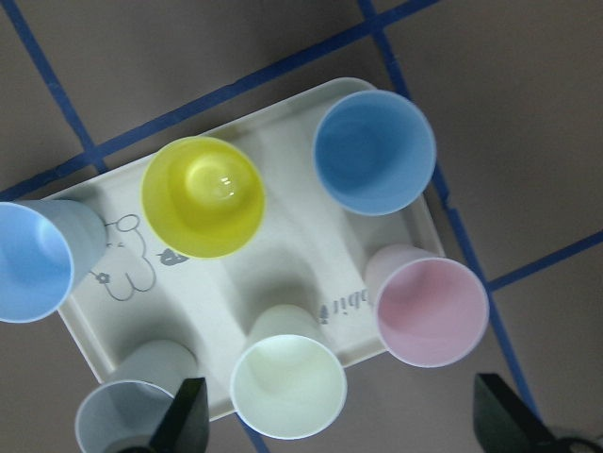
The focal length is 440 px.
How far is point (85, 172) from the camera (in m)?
0.319
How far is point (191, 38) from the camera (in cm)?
30.5
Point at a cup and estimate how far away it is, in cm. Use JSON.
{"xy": [32, 268], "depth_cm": 29.3}
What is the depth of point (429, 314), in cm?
31.2
